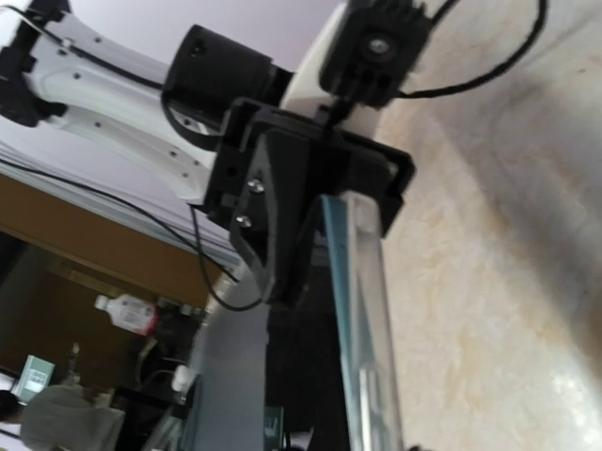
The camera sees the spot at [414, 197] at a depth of 0.396 meters.
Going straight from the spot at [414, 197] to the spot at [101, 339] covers 5.288 meters.
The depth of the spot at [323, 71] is 0.202 meters.
